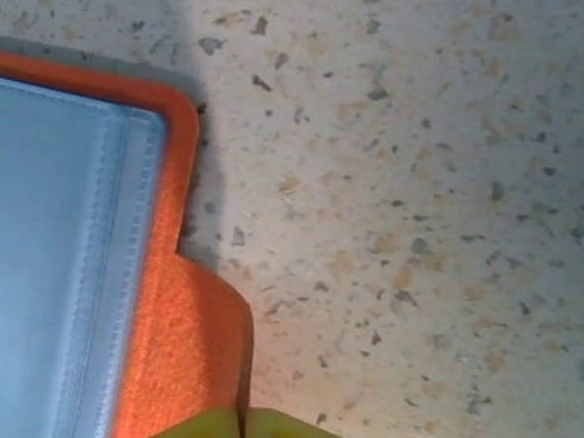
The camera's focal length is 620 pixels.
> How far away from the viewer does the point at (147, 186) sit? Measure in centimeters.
11.5 cm.
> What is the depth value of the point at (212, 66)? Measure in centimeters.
11.3 cm.
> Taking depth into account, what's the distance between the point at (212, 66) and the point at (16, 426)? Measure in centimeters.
8.4 cm.
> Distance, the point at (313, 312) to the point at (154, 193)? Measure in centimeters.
3.8 cm.
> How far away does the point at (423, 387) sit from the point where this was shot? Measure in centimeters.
11.4 cm.
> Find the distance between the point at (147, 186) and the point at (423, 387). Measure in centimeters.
6.3 cm.
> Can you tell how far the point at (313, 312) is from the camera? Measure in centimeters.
11.5 cm.
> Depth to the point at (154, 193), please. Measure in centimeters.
11.5 cm.
